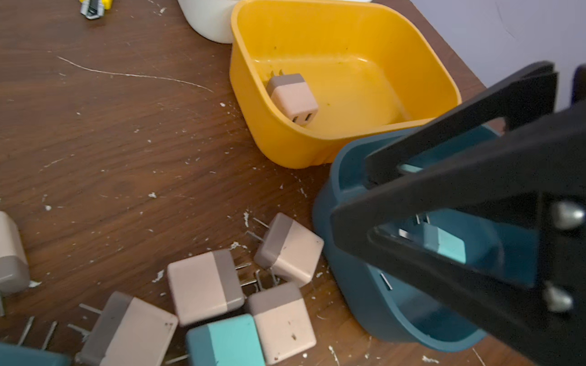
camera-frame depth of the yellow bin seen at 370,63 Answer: 43.6 cm
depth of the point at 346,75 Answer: 41.1 cm
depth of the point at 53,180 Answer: 21.5 cm
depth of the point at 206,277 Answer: 20.2 cm
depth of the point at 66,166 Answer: 22.4 cm
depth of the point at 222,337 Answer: 18.8 cm
